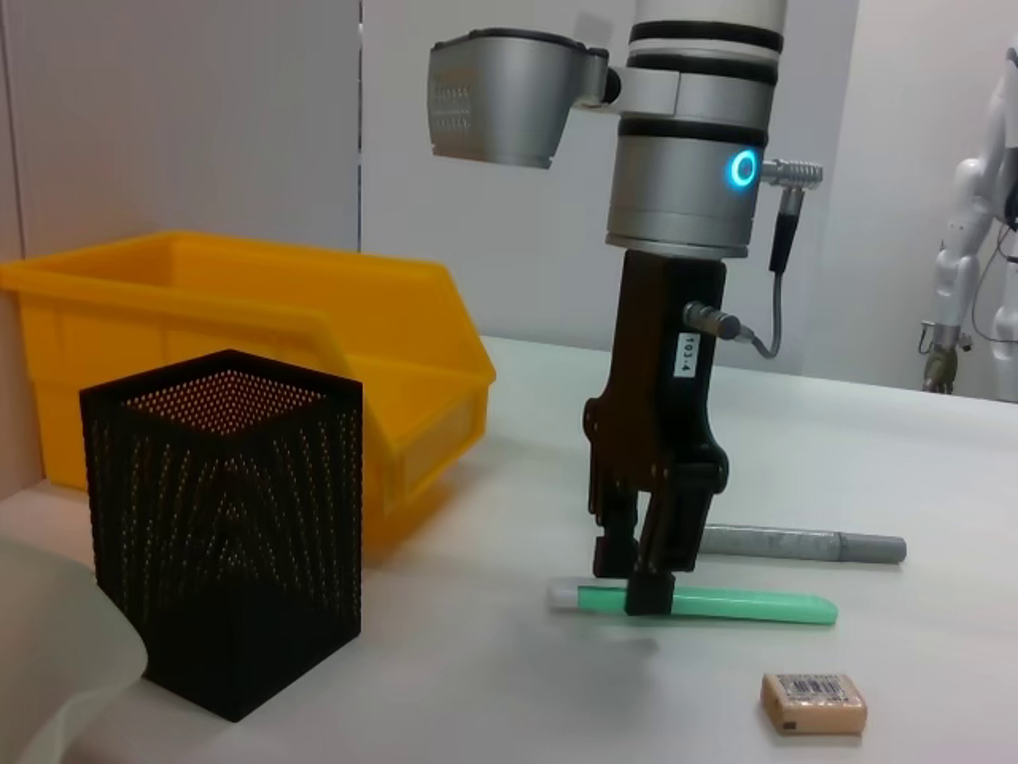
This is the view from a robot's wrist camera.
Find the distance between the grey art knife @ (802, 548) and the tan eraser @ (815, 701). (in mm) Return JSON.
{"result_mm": 140}

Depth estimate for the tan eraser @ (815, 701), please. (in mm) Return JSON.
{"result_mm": 354}

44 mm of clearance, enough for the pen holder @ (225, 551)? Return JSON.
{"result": false}

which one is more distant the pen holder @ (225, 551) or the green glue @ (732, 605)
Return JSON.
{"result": "green glue"}

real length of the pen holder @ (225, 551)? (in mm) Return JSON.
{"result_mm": 140}

